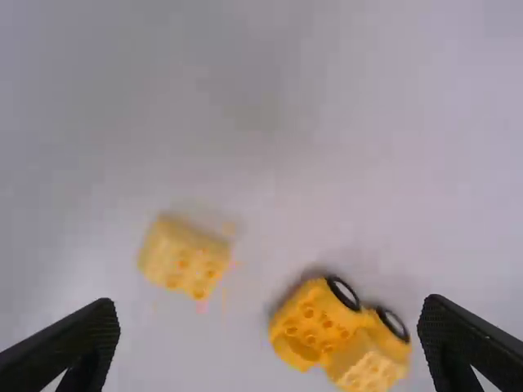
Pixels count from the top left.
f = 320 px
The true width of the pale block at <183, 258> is 0.048 meters.
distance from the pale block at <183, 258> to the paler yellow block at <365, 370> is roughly 0.126 meters
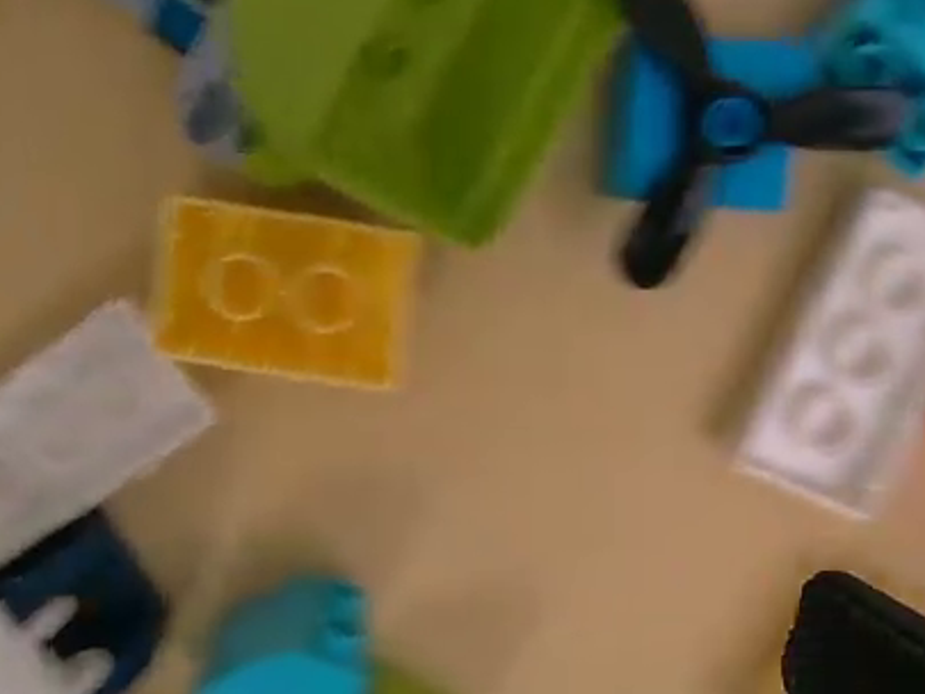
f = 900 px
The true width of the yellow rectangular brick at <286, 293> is 0.033 meters.
